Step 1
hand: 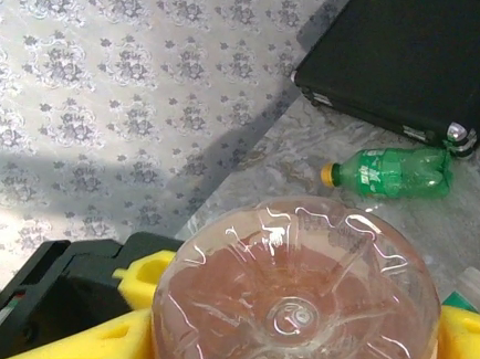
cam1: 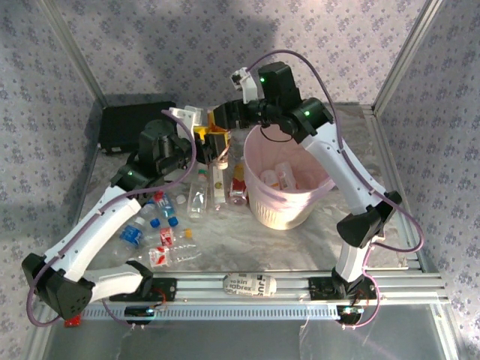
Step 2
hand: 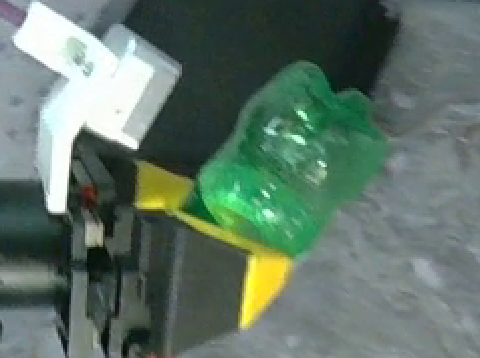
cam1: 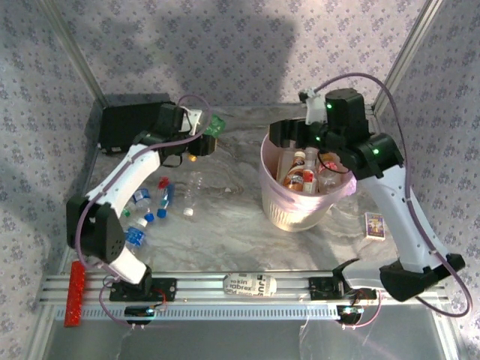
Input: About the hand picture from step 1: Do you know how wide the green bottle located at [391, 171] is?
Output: 2.3 inches
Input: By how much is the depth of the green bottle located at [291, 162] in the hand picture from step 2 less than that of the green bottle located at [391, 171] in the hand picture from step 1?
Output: 6.7 inches
